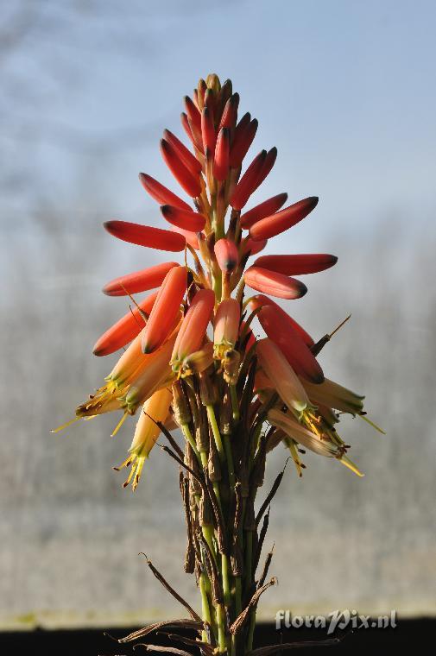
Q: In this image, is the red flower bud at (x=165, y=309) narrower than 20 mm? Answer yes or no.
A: yes
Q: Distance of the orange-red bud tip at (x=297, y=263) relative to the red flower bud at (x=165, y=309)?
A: 51 mm
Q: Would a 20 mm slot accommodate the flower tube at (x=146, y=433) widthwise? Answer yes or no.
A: yes
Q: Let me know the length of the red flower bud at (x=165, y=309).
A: 31 mm
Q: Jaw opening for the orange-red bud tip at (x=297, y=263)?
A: 7 mm
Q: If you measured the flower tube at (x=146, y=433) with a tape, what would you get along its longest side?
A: 38 mm
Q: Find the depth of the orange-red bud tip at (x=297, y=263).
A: 410 mm
